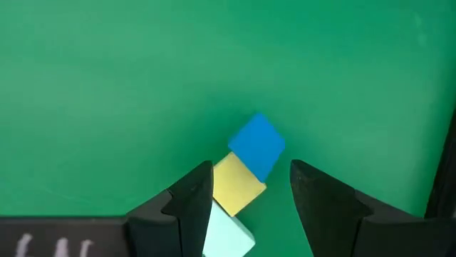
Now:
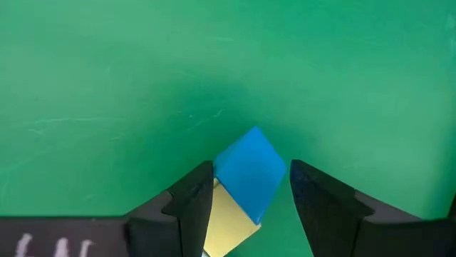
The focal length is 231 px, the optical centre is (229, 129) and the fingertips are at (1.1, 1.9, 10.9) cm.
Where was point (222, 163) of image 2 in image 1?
[233, 139]
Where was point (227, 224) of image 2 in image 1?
[237, 185]
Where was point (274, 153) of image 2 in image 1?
[276, 134]
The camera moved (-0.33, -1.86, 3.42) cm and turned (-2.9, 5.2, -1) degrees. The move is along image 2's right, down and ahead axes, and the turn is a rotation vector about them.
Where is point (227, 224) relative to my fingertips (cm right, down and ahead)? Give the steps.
In image 1: (237, 185)
Lens distortion: small
Without the rotation = (237, 185) rotated by (2.9, -5.2, 1) degrees = (215, 173)
Parallax in y = 173 - 224 = -51 px
Pixels from centre = 173 - 129 = 44 px
Depth = (focal length * move down - pixels from centre * move ahead) / parallax = (231 * (-1.86) - 44 * 3.42) / (-51) = (-429.66 - 150.48) / (-51) = -580.14 / (-51) = 11.4 cm
Right of the camera = (x - centre x) * depth / focal length = (227 - 229) * 11.4 / 231 = -0.1 cm
Down from the camera = (y - centre y) * depth / focal length = (224 - 129) * 11.4 / 231 = 4.7 cm
From the fingertips = (right, down, depth) - fingertips = (-0.1, 4.7, 11.4) - (1.1, 1.9, 10.9) = (-1.2, 2.8, 0.5) cm
Would closing now pinch that exact spot? no
